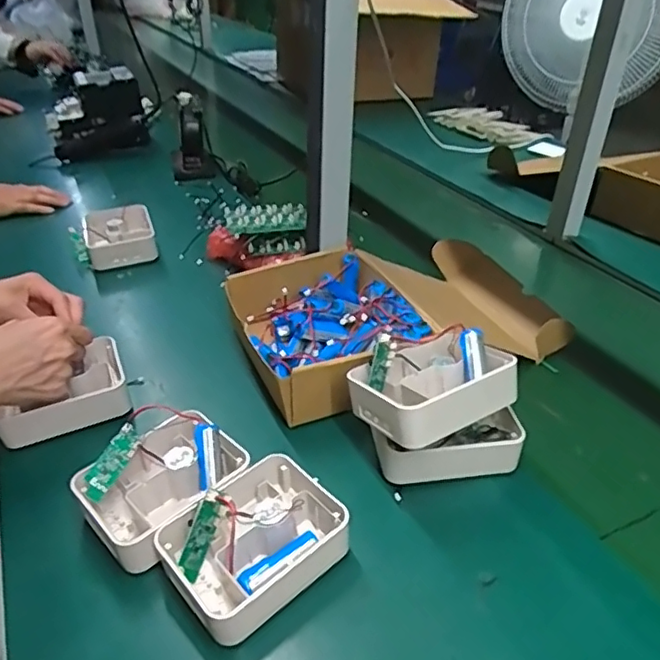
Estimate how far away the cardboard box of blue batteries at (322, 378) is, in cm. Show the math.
Edge pixels: (238, 338), (398, 292)
Actual size ~ 19.2 cm
Size in pixels = sqrt((398 - 238)**2 + (338 - 292)**2) = 166 px
Focal length ~ 600 px
Depth = focal length * actual size / size in pixels = 600 * 19.2 / 166 = 69.4 cm
